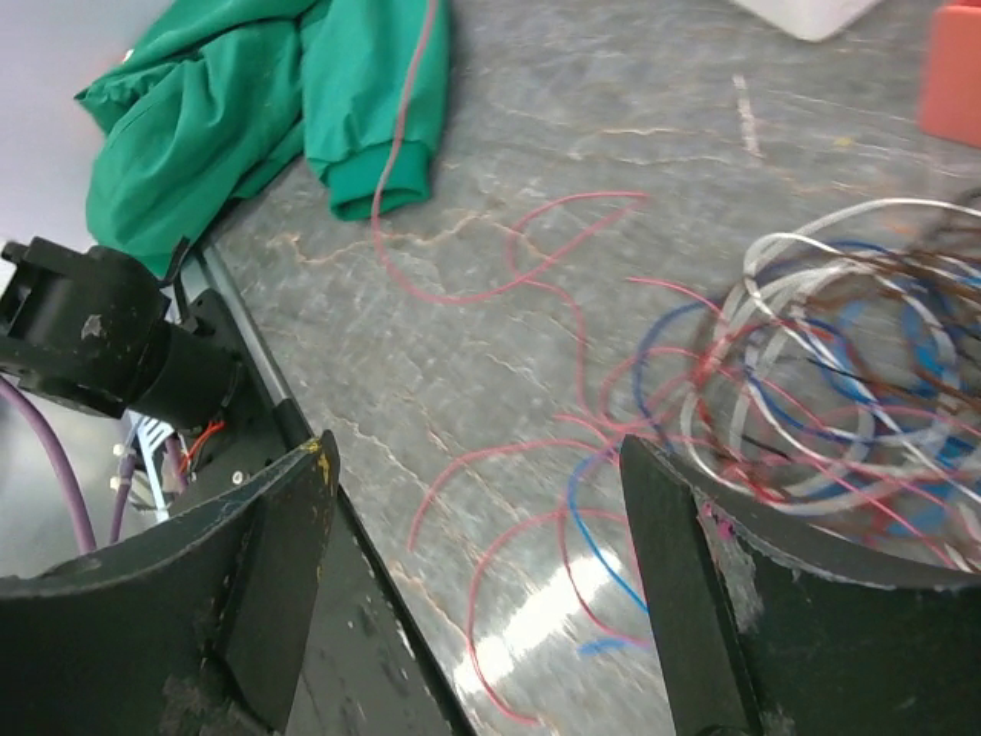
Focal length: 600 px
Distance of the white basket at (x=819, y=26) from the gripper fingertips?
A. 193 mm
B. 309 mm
B.
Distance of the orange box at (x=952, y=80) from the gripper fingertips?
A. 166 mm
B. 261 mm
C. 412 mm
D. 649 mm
B.
